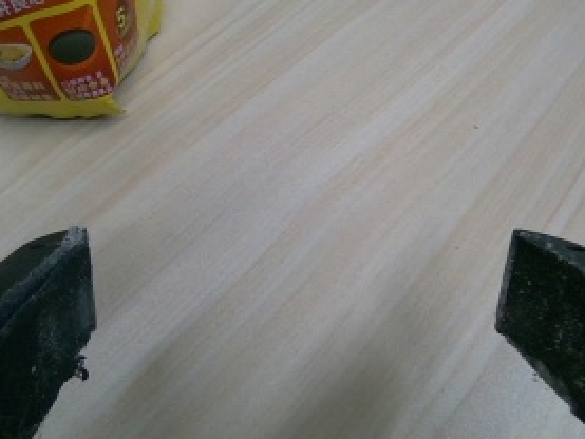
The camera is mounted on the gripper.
* **sensor-to-point at [214, 336] distance:** 4.8 inches
* **the point at [376, 3]/the point at [148, 412] closer to camera:** the point at [148, 412]
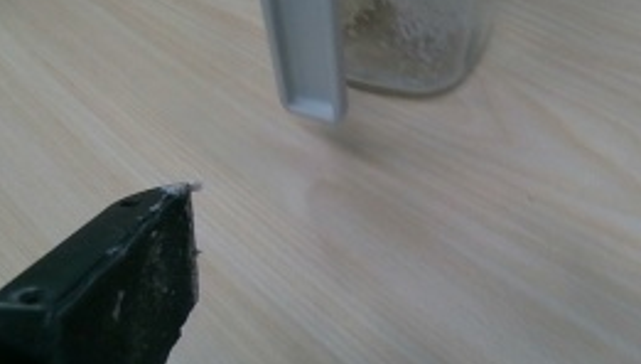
* **sensor-to-point at [389, 225] distance:** 6.7 inches
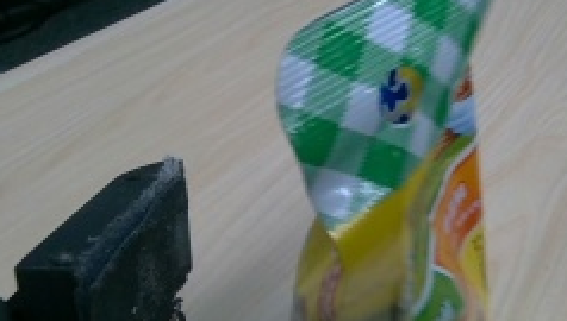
* **sensor-to-point at [558, 224] distance:** 11.3 inches
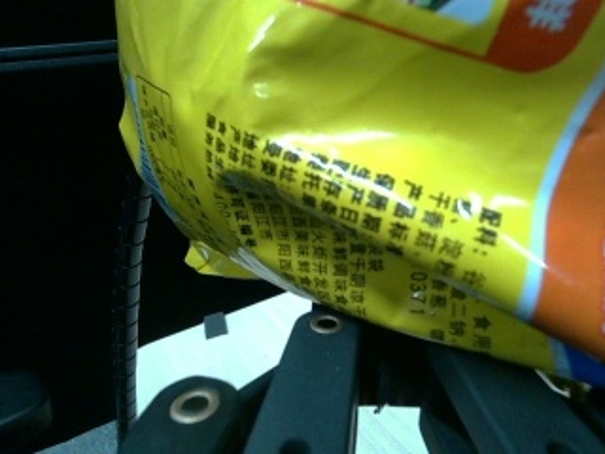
* **sensor-to-point at [348, 316] distance:** 2.9 inches
